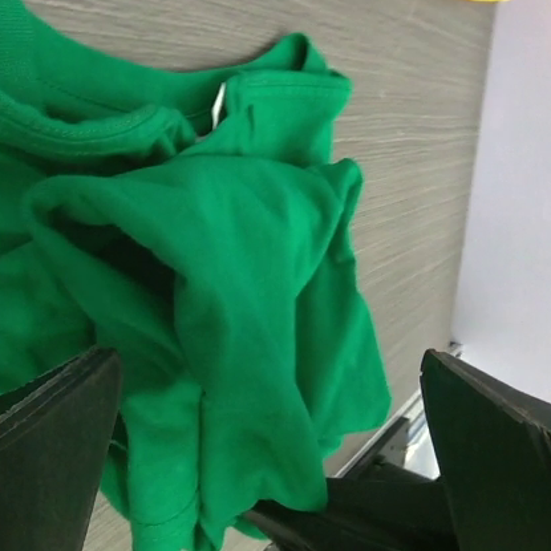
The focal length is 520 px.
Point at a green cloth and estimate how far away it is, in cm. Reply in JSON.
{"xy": [154, 231], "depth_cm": 14.9}
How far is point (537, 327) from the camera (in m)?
0.658
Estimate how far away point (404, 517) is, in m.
0.185
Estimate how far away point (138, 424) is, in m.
0.160
